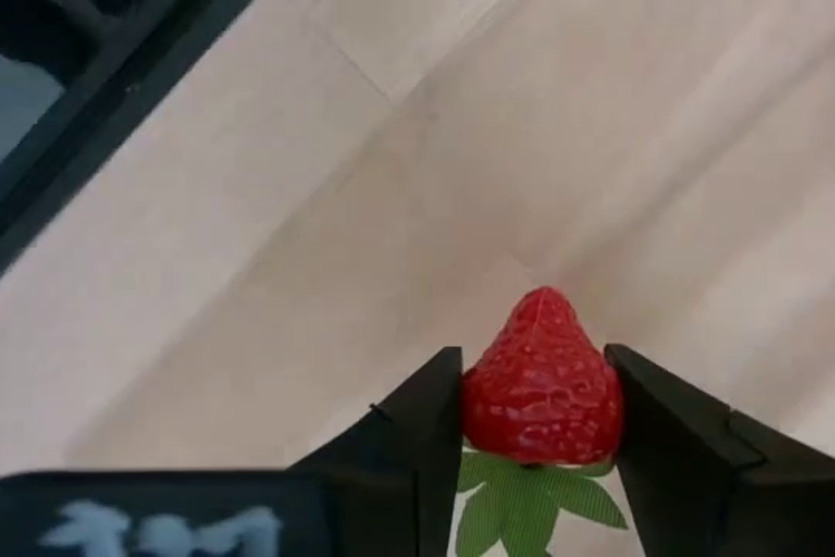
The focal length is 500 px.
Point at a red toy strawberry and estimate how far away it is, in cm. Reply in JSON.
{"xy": [541, 401], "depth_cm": 8.5}
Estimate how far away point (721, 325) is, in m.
0.14
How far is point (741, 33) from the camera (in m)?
0.13
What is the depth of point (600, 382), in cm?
8.8
